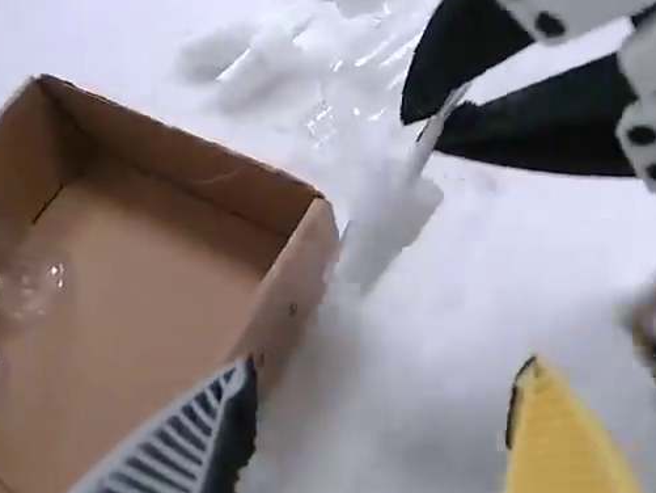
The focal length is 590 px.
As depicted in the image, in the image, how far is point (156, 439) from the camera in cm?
9.6

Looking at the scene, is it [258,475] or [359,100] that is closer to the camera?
[258,475]

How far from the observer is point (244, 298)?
9.68 inches

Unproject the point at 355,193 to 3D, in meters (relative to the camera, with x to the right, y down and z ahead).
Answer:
(0.012, -0.024, 0.267)

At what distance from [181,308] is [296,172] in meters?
0.082

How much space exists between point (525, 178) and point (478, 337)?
0.075 meters

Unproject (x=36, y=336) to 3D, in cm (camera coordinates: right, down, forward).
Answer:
(-12.6, 3.9, 24.8)

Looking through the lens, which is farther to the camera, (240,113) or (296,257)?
(240,113)

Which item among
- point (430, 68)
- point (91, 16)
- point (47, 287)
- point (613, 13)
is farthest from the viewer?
point (91, 16)

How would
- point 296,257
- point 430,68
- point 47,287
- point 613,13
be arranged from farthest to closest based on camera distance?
point 47,287, point 296,257, point 430,68, point 613,13

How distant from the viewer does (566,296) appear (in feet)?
0.765

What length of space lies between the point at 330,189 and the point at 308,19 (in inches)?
4.22

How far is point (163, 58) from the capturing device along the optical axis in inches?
12.51

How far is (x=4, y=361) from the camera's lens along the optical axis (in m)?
0.244

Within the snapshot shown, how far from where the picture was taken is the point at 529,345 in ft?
0.743

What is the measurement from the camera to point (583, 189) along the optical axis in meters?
0.254

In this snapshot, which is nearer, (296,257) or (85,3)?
(296,257)

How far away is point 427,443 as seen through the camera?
0.214 m

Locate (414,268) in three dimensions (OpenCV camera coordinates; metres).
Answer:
(0.036, 0.009, 0.247)

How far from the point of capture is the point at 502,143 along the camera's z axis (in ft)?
0.460

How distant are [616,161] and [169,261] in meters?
0.186

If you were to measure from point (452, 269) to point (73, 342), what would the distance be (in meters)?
0.161

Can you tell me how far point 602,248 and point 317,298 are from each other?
114mm
